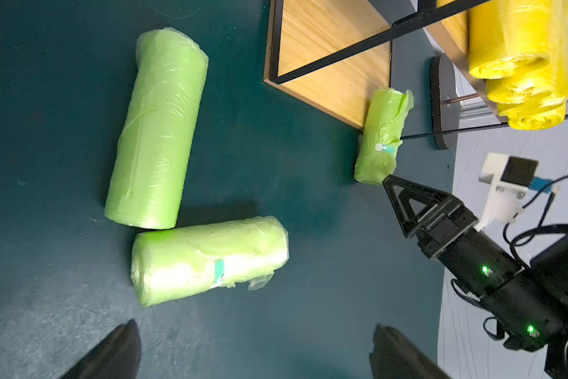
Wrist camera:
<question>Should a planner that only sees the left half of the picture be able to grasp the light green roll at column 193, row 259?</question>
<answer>Yes</answer>
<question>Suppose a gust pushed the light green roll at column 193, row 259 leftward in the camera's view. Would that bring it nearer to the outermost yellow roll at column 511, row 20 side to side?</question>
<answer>No</answer>
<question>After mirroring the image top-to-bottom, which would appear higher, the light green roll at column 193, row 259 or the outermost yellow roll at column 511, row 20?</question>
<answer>The light green roll</answer>
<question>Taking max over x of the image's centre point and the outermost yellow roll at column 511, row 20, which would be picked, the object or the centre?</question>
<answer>The object</answer>
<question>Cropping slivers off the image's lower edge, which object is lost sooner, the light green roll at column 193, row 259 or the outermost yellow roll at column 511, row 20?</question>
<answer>The light green roll</answer>
